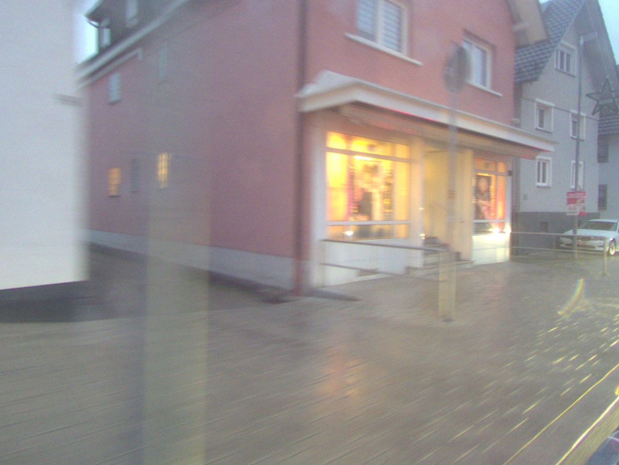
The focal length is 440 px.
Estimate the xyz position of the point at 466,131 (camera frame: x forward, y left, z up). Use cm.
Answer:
(1039, -353, 220)

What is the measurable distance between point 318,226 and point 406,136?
3.35 metres

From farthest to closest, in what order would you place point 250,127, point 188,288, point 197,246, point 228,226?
point 197,246
point 228,226
point 250,127
point 188,288

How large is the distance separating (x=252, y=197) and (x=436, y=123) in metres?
4.14

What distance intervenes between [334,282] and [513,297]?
306cm

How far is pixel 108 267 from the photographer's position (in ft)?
34.5

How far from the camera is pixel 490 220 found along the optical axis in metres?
13.2

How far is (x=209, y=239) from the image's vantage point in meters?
10.8

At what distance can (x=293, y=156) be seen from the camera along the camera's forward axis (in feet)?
28.1

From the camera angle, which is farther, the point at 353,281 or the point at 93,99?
the point at 353,281

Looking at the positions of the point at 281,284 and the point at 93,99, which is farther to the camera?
the point at 281,284

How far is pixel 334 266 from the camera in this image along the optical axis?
855cm

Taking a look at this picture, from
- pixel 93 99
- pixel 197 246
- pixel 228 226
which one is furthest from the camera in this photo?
pixel 197 246

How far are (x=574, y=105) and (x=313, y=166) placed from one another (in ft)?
60.7

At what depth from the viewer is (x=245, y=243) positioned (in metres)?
9.73

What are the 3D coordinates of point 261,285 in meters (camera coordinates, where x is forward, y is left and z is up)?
(9.09, 0.99, -1.05)

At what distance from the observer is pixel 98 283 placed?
8.33 m

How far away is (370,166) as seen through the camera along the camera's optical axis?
30.8 feet

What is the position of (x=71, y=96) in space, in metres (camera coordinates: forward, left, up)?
(4.91, 2.79, 1.53)

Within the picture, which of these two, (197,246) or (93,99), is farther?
(197,246)

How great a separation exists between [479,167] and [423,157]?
1.53 m

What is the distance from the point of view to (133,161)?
46.0 feet

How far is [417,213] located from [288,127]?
361 centimetres
